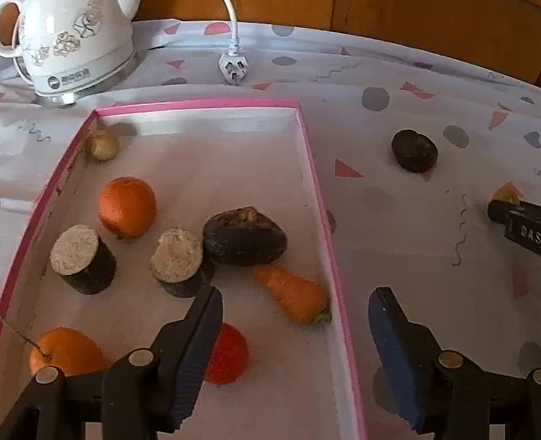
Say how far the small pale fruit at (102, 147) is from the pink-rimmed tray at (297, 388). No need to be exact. 0.22 metres
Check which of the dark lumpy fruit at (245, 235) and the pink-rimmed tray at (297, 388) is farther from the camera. the dark lumpy fruit
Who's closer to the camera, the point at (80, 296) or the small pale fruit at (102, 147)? the point at (80, 296)
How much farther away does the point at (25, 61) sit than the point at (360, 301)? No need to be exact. 0.10 metres
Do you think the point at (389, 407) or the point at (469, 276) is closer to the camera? the point at (389, 407)
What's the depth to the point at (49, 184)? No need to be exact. 0.20 metres
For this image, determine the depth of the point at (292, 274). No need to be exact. 0.18 metres
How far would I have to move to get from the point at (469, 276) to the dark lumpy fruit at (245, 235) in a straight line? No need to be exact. 0.16 metres
